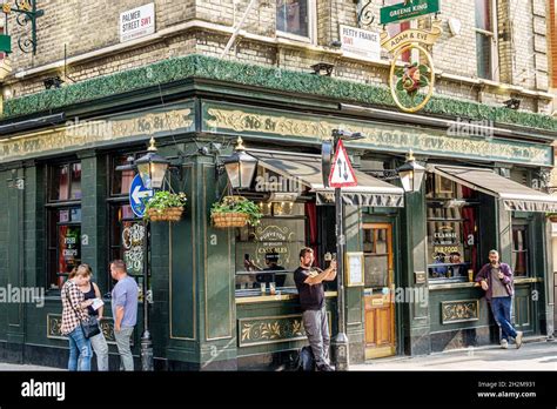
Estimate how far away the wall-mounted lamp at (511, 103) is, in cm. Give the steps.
Edges: (503, 103), (520, 103)
Actual size ~ 36.2 cm
Apparent size = 520 - 503 = 17 px
Focal length ~ 860 px
Depth = focal length * actual size / apparent size = 860 * 36.2 / 17 = 1831.3 cm
